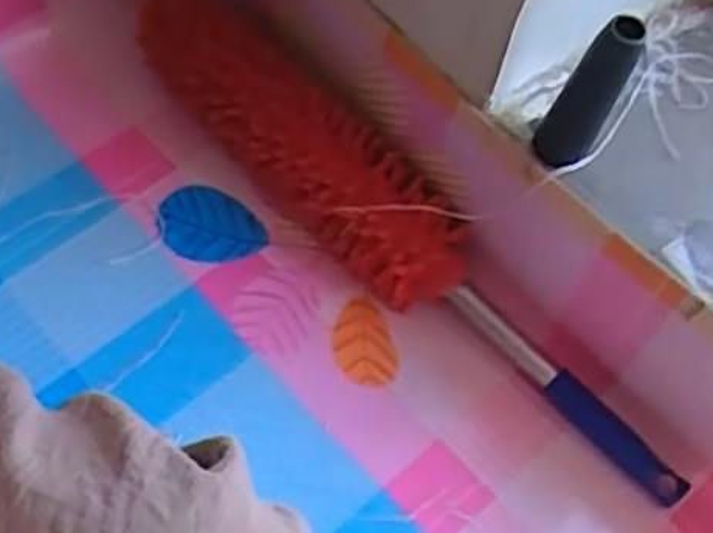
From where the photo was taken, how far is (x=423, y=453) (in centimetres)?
69.0

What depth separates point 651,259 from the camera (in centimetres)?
60.6

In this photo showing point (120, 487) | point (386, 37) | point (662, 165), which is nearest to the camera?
point (120, 487)

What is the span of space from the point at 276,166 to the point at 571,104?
0.835 ft

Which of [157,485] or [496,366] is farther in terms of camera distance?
[496,366]

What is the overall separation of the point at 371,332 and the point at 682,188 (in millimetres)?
250

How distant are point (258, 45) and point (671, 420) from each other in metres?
0.440

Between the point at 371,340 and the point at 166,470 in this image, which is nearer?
the point at 166,470

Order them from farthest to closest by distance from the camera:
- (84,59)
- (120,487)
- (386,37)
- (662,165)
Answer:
(84,59) > (386,37) > (662,165) > (120,487)

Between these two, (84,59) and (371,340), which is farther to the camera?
(84,59)

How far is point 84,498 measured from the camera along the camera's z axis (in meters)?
0.230

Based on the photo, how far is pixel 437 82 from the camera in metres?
0.691

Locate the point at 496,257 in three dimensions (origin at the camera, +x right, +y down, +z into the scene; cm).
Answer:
(10.1, -0.6, 71.0)

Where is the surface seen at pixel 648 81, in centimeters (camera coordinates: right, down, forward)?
(19.1, -12.2, 65.3)

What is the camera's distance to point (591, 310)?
68.0 centimetres

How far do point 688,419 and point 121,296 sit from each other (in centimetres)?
42.2

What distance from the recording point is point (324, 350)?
29.36 inches

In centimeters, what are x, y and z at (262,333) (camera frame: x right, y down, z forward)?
(-7.3, 5.2, 75.3)

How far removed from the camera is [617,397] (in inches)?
28.08

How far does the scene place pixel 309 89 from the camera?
0.780m

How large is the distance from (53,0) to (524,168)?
434 millimetres

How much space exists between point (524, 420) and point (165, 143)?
374 mm

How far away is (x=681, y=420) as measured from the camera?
26.62 inches
